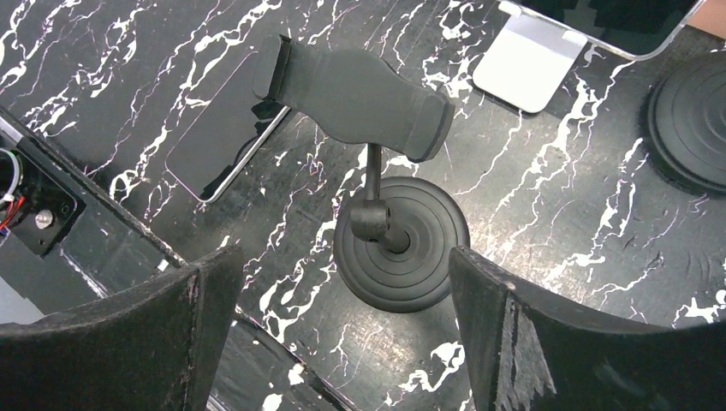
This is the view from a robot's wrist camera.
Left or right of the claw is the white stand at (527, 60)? right
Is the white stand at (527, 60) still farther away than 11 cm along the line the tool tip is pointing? Yes
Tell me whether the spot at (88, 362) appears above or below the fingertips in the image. Below
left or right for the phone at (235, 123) left
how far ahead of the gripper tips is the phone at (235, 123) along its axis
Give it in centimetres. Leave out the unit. 21.2
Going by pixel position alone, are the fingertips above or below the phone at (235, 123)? Below
